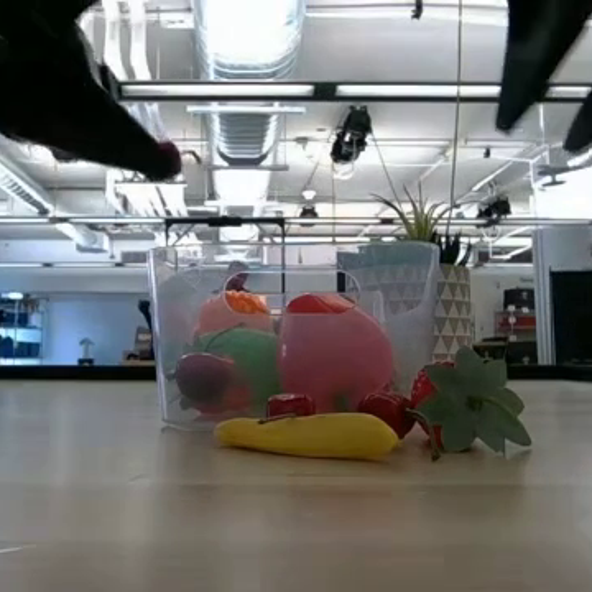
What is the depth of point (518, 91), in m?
0.254
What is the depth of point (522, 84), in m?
0.251
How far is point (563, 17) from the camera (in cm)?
22.3
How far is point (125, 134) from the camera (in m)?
0.278
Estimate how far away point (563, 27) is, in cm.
22.7
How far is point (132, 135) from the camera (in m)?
0.279
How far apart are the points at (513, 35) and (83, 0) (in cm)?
22.8
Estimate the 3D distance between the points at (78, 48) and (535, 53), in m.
0.212
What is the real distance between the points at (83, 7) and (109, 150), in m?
0.099
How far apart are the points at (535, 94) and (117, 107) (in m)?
0.201
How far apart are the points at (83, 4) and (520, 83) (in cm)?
23.7
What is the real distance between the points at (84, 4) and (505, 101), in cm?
23.5
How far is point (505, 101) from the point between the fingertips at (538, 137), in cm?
2.9
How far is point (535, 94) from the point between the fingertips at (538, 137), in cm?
3.2
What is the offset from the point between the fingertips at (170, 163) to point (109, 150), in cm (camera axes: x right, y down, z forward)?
-2.9, -0.3, -1.7
